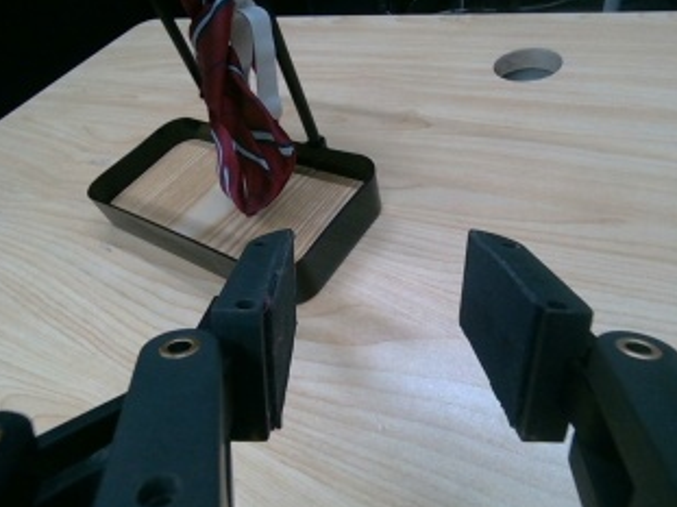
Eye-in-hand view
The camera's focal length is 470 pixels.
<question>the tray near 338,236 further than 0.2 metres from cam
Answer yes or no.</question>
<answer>Yes.</answer>
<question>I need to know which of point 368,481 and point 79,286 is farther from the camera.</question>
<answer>point 79,286</answer>
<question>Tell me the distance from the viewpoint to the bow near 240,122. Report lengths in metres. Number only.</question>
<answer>0.214</answer>
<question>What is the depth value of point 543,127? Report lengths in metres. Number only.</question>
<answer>0.307</answer>
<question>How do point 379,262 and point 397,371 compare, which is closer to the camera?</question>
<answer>point 397,371</answer>
